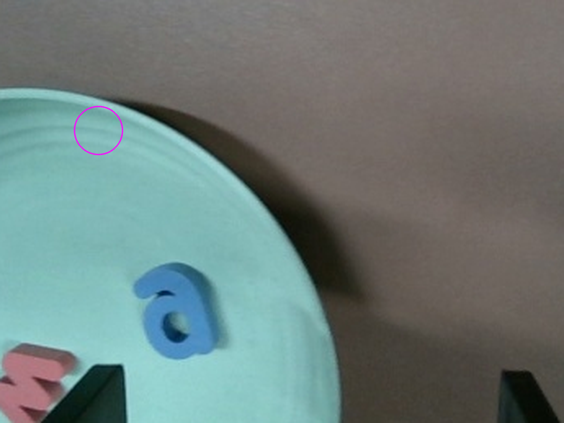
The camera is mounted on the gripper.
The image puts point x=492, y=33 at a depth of 19.4 centimetres.
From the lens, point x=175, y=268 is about 22.9 centimetres away.
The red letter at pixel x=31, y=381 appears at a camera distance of 25.2 centimetres.
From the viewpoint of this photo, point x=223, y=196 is 21.8 centimetres away.
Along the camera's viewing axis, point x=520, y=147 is 20.0 centimetres out.
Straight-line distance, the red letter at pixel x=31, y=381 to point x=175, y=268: 7.4 centimetres.
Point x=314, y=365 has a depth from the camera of 21.5 centimetres.
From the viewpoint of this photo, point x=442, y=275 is 21.6 centimetres away.
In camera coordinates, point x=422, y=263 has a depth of 21.7 centimetres.
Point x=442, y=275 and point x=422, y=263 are 0.8 centimetres apart.
